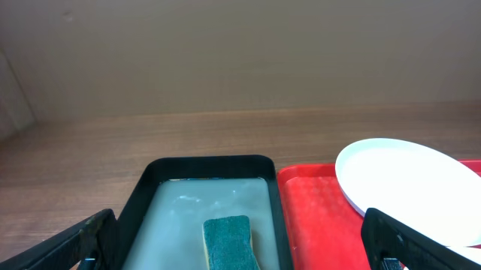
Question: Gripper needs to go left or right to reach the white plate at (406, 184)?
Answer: right

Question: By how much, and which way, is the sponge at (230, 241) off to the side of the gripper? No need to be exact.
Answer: 1 centimetre left

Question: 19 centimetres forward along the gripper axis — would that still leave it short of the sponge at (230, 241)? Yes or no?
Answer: no

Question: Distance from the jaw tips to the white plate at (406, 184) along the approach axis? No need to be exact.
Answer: 21 centimetres

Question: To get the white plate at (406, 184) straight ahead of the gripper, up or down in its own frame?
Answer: down

